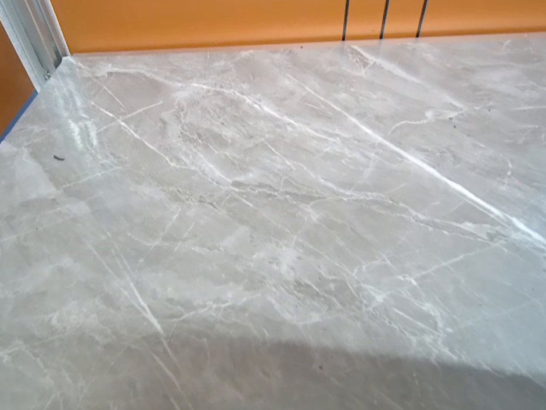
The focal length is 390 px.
Distance of the surface at (33, 211) from the lens? 26.2 cm.
How far do you reckon the surface at (14, 122) is from the surface at (370, 12)? 36.3 cm.
Measure how far the surface at (380, 371) and the surface at (29, 117) are from each other. 34.8 cm.
Okay, the surface at (270, 59) versus the surface at (380, 371): which one's closer to the camera? The surface at (380, 371).
depth from camera for the surface at (370, 12) 41.7 cm.
Between the surface at (14, 122) and the surface at (176, 191), what's closest to the camera? The surface at (176, 191).
Is the surface at (29, 117) out past 46 cm from the camera? No.
Q: distance between the surface at (270, 59) and the surface at (176, 191)? 17.6 cm.
